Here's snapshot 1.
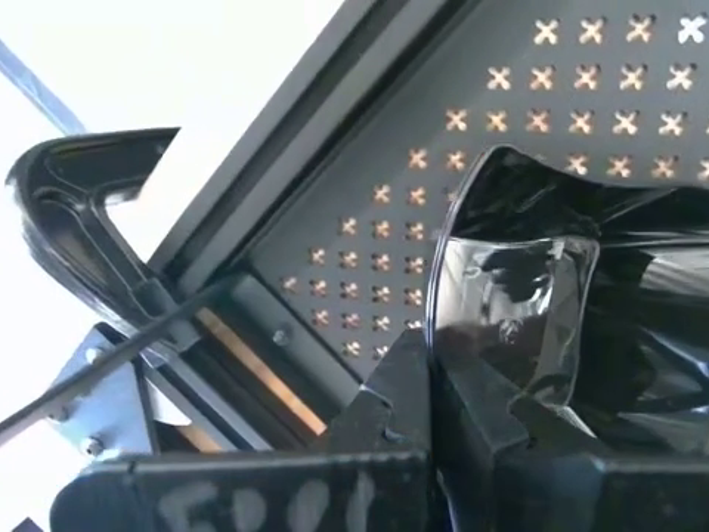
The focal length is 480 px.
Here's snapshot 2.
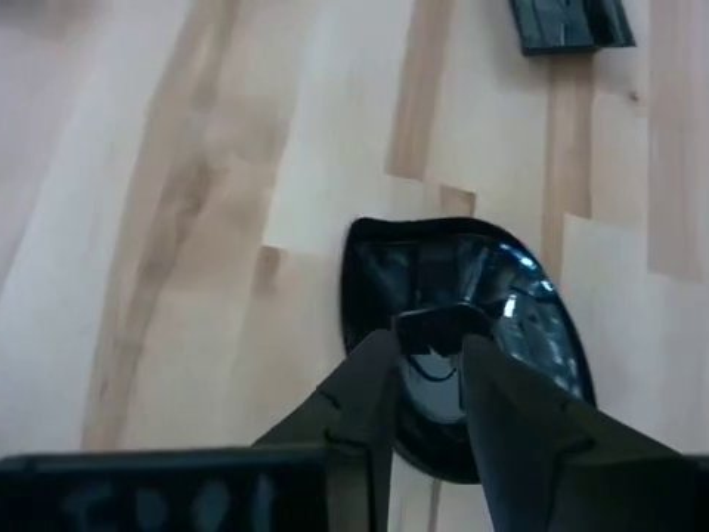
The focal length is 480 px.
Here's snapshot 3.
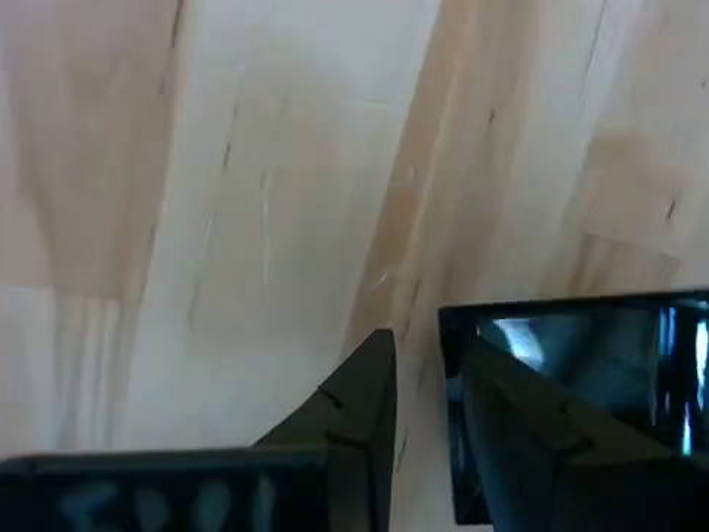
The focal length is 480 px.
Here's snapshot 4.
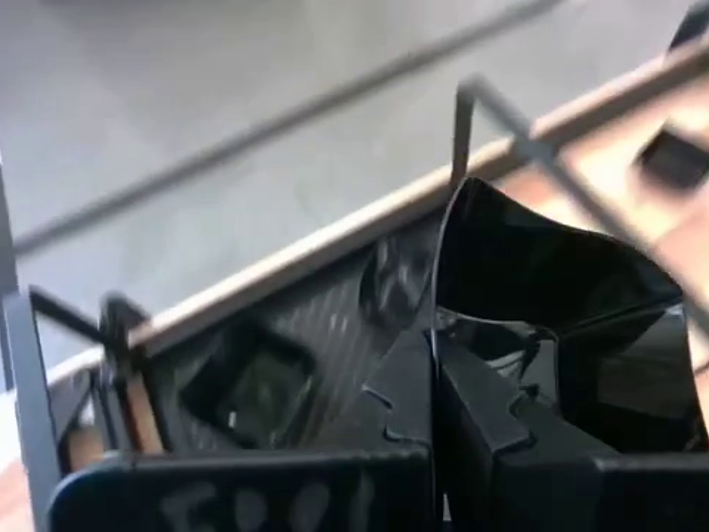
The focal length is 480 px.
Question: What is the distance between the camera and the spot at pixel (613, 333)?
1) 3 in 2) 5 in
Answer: 2)

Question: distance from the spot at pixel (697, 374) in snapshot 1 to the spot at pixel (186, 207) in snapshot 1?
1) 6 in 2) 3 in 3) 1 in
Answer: 1)

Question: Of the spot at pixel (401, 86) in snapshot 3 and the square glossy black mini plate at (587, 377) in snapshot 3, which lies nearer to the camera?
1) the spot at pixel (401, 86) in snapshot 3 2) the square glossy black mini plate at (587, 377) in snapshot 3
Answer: 1)

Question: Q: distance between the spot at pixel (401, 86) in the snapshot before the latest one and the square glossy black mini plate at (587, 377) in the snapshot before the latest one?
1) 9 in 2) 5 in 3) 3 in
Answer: 3)

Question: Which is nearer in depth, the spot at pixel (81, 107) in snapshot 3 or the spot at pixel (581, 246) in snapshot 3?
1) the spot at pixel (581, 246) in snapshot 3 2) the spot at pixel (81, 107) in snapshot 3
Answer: 2)

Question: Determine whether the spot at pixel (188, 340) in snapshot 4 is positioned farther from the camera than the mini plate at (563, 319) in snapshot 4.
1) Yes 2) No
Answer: 1)

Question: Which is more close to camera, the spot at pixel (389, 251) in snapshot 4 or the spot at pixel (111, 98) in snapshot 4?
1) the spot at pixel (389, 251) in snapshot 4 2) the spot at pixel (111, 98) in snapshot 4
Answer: 1)

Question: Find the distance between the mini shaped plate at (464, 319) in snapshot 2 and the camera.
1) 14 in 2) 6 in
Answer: 2)

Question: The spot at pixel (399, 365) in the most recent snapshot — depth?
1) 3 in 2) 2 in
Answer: 1)

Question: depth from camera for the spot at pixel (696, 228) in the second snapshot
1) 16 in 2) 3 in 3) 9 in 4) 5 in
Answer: 3)

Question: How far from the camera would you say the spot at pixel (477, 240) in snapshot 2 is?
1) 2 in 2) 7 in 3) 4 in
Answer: 2)

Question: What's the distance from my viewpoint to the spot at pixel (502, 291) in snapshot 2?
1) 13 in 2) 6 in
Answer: 2)

